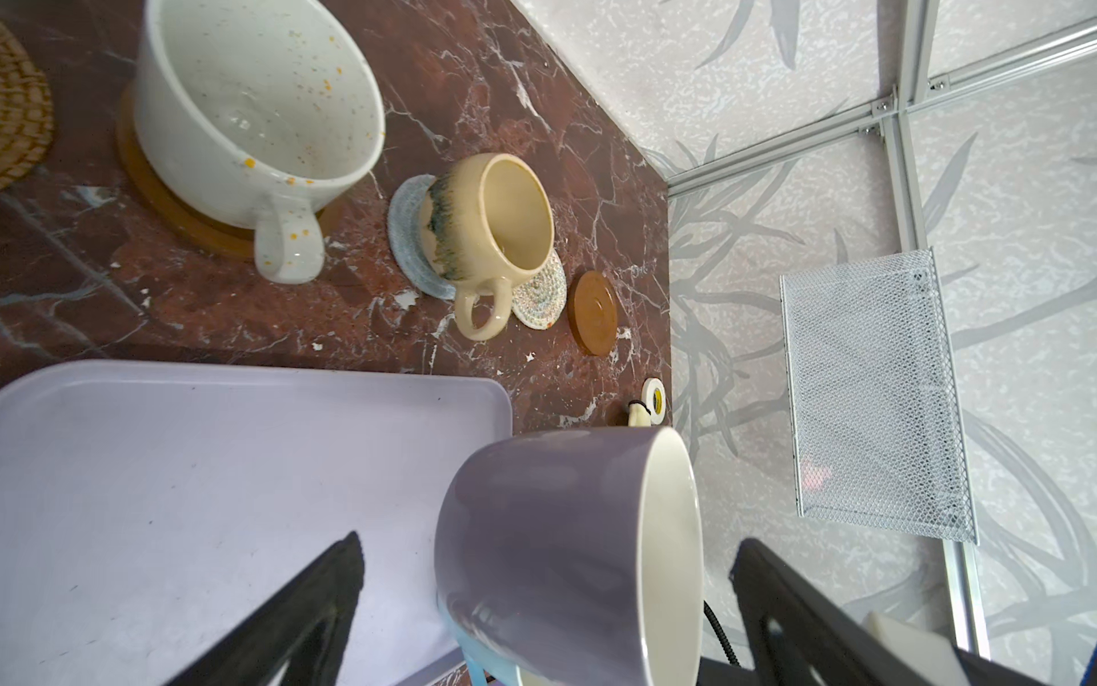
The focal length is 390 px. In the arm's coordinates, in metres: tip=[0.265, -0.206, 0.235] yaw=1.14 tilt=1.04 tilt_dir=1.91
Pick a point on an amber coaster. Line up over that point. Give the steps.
Amber coaster: pixel (177, 213)
Going straight down, the gripper lands at: (256, 477)
Error right in the picture ≈ -0.053 m
Error up in the picture ≈ 0.135 m
Picture right, in the arm's axes = (cos(yaw), sin(yaw)) = (cos(1.14), sin(1.14)) = (0.418, 0.909)
Picture up, in the arm's axes = (-sin(yaw), cos(yaw)) = (-0.909, 0.418)
Move = error right * picture right + error up * picture up = -0.053 * (0.418, 0.909) + 0.135 * (-0.909, 0.418) = (-0.145, 0.008) m
New position = tip + move = (0.265, -0.206) + (-0.145, 0.008) = (0.120, -0.198) m
Length of the move = sqrt((-0.145)^2 + 0.008^2) = 0.145 m
Lined up already (within 0.02 m)? 0.145 >= 0.02, so no
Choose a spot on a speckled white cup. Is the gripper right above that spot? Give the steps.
Speckled white cup: pixel (255, 107)
Going straight down, the gripper lands at: (256, 477)
Error right in the picture ≈ -0.029 m
Error up in the picture ≈ 0.207 m
Picture right, in the arm's axes = (cos(yaw), sin(yaw)) = (cos(1.14), sin(1.14)) = (0.418, 0.909)
Picture up, in the arm's axes = (-sin(yaw), cos(yaw)) = (-0.909, 0.418)
Move = error right * picture right + error up * picture up = -0.029 * (0.418, 0.909) + 0.207 * (-0.909, 0.418) = (-0.200, 0.060) m
New position = tip + move = (0.265, -0.206) + (-0.200, 0.060) = (0.065, -0.146) m
Length of the move = sqrt((-0.200)^2 + 0.060^2) = 0.209 m
Lined up (within 0.02 m)? 0.209 >= 0.02, so no
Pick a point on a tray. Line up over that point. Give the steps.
Tray: pixel (177, 475)
Going straight down, the gripper lands at: (256, 477)
Error right in the picture ≈ -0.036 m
Error up in the picture ≈ 0.006 m
Picture right, in the arm's axes = (cos(yaw), sin(yaw)) = (cos(1.14), sin(1.14)) = (0.418, 0.909)
Picture up, in the arm's axes = (-sin(yaw), cos(yaw)) = (-0.909, 0.418)
Move = error right * picture right + error up * picture up = -0.036 * (0.418, 0.909) + 0.006 * (-0.909, 0.418) = (-0.021, -0.030) m
New position = tip + move = (0.265, -0.206) + (-0.021, -0.030) = (0.244, -0.236) m
Length of the move = sqrt((-0.021)^2 + (-0.030)^2) = 0.037 m
Lined up already (within 0.02 m)? 0.037 >= 0.02, so no
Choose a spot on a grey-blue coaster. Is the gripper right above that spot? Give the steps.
Grey-blue coaster: pixel (409, 238)
Going straight down, the gripper lands at: (256, 477)
Error right in the picture ≈ 0.085 m
Error up in the picture ≈ 0.171 m
Picture right, in the arm's axes = (cos(yaw), sin(yaw)) = (cos(1.14), sin(1.14)) = (0.418, 0.909)
Picture up, in the arm's axes = (-sin(yaw), cos(yaw)) = (-0.909, 0.418)
Move = error right * picture right + error up * picture up = 0.085 * (0.418, 0.909) + 0.171 * (-0.909, 0.418) = (-0.120, 0.149) m
New position = tip + move = (0.265, -0.206) + (-0.120, 0.149) = (0.145, -0.057) m
Length of the move = sqrt((-0.120)^2 + 0.149^2) = 0.191 m
Lined up (within 0.02 m)? 0.191 >= 0.02, so no
